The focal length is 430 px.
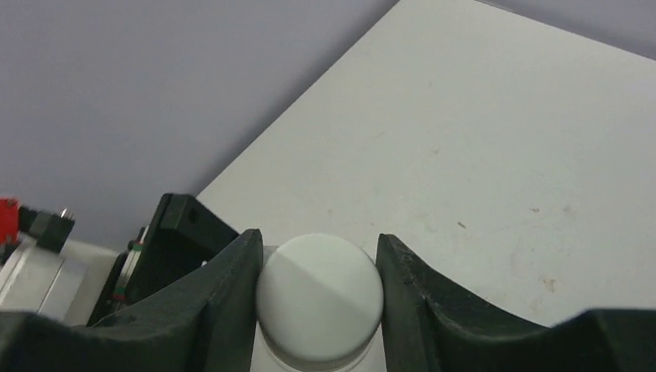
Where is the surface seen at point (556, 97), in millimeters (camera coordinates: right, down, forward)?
(326, -127, 608)

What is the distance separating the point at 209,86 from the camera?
680 millimetres

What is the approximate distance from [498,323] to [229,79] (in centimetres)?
68.3

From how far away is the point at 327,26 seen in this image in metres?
0.77

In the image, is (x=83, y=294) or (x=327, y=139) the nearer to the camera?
(x=83, y=294)

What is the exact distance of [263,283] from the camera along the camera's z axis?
12.8 cm

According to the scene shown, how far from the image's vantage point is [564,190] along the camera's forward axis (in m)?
0.54

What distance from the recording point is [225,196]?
0.74m

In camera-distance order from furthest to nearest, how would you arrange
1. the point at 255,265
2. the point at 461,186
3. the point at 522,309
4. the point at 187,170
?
the point at 187,170
the point at 461,186
the point at 522,309
the point at 255,265

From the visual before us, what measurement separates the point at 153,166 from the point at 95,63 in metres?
0.19

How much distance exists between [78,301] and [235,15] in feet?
1.80

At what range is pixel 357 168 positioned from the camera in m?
0.67

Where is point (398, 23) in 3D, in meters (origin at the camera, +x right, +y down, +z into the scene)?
(0.132, -0.303, 0.798)

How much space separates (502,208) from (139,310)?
0.55 metres

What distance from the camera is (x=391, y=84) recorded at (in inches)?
28.75

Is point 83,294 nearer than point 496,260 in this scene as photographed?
Yes

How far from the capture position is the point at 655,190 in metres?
0.50

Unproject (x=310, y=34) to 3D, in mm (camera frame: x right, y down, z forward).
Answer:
(-30, -267, 754)

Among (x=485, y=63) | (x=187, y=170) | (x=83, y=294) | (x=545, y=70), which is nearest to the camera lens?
(x=83, y=294)

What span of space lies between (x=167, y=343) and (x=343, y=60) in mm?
785

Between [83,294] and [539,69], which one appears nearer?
[83,294]

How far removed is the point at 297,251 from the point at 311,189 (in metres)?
0.55

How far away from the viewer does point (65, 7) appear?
0.50 metres
